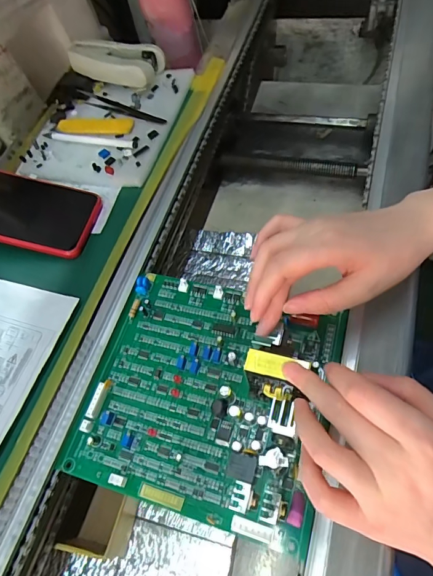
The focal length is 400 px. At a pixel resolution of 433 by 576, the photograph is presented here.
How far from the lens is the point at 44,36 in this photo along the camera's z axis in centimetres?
50.5

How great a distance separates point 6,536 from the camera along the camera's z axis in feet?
0.90

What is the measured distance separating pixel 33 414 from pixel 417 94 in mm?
485

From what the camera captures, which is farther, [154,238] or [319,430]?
[154,238]

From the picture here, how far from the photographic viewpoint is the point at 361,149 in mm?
539

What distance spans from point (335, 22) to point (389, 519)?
2.254 ft

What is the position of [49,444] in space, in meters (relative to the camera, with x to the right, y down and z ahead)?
(-0.130, 0.121, 0.309)

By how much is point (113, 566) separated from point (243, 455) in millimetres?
182

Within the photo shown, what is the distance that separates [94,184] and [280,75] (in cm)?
45.3

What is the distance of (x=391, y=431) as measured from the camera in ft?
0.67

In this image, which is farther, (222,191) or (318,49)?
(318,49)

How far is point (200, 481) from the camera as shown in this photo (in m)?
0.28

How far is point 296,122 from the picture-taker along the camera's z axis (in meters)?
0.55

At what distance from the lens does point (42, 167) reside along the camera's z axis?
447 mm

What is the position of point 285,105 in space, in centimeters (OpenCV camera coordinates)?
(10.5, -27.9, 60.9)

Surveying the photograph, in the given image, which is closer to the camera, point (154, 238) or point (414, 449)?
point (414, 449)

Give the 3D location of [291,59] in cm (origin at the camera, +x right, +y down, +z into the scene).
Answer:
(13.0, -39.8, 69.2)

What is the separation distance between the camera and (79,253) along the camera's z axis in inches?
15.18

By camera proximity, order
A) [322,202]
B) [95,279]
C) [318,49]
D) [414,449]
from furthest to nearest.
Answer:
[318,49], [322,202], [95,279], [414,449]

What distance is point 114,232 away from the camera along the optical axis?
0.40 metres

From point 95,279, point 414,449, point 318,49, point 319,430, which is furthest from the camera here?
point 318,49

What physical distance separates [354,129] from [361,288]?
0.36 m

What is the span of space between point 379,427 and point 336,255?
10.2 centimetres
